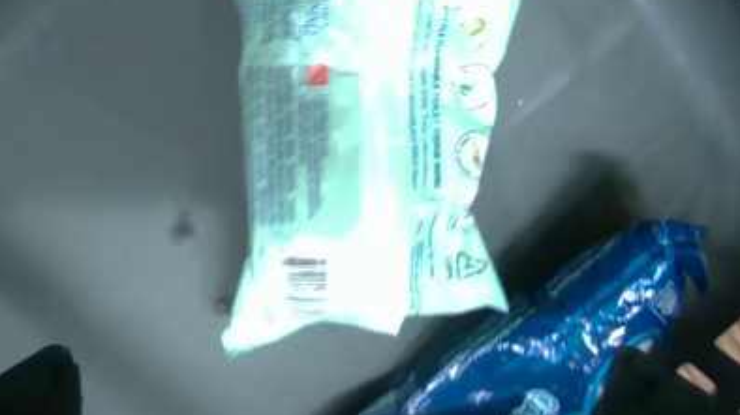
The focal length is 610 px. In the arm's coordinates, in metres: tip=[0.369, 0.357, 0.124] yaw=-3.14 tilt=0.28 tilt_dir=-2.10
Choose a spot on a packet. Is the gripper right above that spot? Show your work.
Packet: pixel (376, 0)
Spot straight below the gripper: (292, 237)
Gap right in the image: about 0.021 m
Gap up in the image: about 0.061 m
Image right, in the arm's axes = (cos(yaw), sin(yaw)) = (cos(-3.14), sin(-3.14)) = (-1.000, -0.002)
Image up, in the arm's axes = (-sin(yaw), cos(yaw)) = (0.002, -1.000)
Move = gap right * image right + gap up * image up = 0.021 * (-1.000, -0.002) + 0.061 * (0.002, -1.000) = (-0.021, -0.061) m
New position = tip + move = (0.369, 0.357) + (-0.021, -0.061) = (0.348, 0.296) m
Length of the move = sqrt((-0.021)^2 + (-0.061)^2) = 0.065 m
Lined up (within 0.02 m)? 0.065 >= 0.02, so no
